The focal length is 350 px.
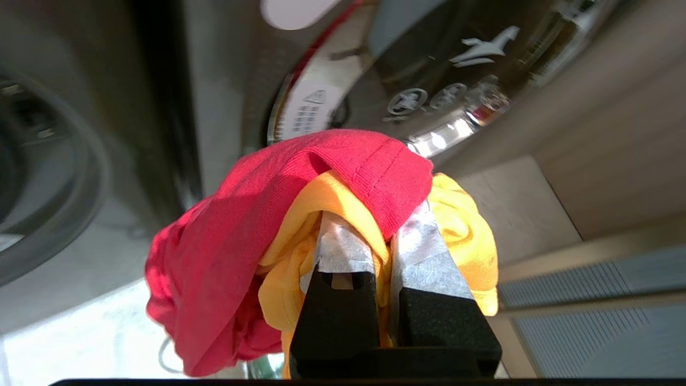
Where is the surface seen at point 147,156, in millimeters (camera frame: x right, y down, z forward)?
(-225, -43, 384)

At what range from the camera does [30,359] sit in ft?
2.149

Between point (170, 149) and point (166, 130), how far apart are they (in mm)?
38

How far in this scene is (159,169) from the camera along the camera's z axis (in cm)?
41.7

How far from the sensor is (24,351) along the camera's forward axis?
0.657 metres

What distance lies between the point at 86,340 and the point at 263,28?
768mm

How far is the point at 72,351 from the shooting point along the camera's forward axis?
68.0cm

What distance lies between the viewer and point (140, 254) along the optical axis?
60.6cm

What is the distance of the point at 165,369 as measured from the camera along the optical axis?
72.0 centimetres

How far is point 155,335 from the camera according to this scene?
2.421 ft

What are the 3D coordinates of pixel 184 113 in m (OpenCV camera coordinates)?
(-0.161, -0.081, 0.339)

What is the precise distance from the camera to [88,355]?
685 mm

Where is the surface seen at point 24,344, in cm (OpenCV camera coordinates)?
(-63.0, 29.5, 66.1)

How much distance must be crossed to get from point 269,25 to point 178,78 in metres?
0.098

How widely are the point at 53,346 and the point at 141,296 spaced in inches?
6.74

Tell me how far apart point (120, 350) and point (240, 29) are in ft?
2.445

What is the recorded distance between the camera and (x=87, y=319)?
2.324 ft
